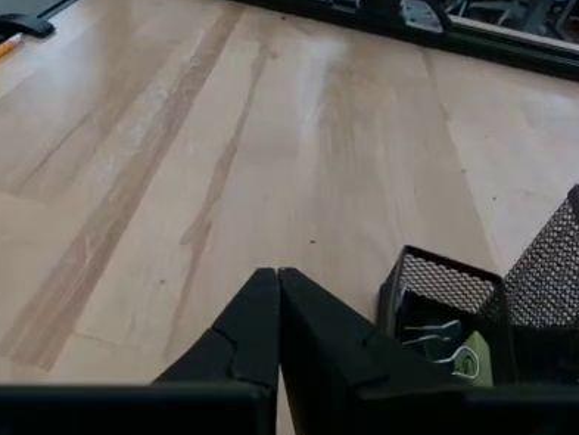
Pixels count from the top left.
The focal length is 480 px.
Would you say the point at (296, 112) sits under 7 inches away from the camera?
No.
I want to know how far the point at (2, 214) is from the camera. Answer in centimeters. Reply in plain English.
The depth of the point at (2, 214) is 25.6 centimeters.
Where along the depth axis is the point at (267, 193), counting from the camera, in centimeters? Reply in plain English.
In camera coordinates, the point at (267, 193) has a depth of 33.2 centimeters.
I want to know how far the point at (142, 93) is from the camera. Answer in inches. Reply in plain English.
Measured from the camera, the point at (142, 93) is 15.5 inches away.
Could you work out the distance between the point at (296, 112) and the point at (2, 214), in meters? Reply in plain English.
Between the point at (296, 112) and the point at (2, 214), the distance is 0.261 meters.
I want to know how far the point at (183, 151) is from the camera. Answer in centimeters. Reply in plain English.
Seen from the camera, the point at (183, 151) lies at a depth of 34.5 centimeters.
